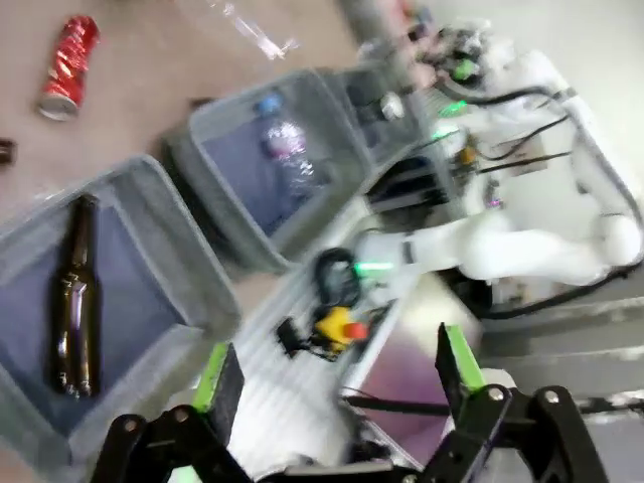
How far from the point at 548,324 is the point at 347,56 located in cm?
307.8

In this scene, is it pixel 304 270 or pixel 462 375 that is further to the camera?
pixel 304 270

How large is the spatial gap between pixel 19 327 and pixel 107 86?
0.981 feet

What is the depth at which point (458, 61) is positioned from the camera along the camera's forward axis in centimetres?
61.7

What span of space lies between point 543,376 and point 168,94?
10.279 feet

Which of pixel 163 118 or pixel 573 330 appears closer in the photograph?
pixel 163 118

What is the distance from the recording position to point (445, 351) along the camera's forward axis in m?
0.130

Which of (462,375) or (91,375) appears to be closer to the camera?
(462,375)

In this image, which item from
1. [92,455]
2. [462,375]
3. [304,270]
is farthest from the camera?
[304,270]

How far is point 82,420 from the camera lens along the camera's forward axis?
11.52 inches

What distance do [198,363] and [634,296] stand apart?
134.48 inches

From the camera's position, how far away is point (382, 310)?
1028 mm

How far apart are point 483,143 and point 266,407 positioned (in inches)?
96.94

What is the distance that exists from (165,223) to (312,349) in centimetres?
52.0

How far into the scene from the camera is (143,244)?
38.9cm

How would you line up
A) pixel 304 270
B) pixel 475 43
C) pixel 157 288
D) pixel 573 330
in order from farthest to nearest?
pixel 573 330
pixel 304 270
pixel 475 43
pixel 157 288

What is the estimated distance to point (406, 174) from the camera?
8.231 feet

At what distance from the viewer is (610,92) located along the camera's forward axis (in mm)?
2229

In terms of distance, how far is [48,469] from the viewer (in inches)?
8.79

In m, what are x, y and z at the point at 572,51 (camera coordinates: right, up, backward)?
(2.141, 1.672, -2.245)

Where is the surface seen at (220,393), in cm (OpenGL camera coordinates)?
(-3.4, -4.9, -11.2)

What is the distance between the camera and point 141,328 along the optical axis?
0.378 m

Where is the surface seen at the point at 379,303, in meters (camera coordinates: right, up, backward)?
(0.163, -0.155, -0.997)
